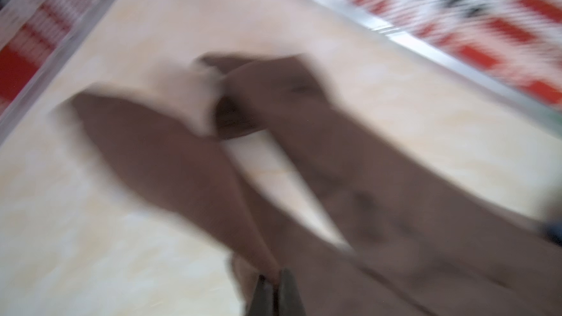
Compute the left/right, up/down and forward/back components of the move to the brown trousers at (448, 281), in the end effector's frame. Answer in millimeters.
Move the gripper 194mm to the right, 133mm down and 94mm forward.
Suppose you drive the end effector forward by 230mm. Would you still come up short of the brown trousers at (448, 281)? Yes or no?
No
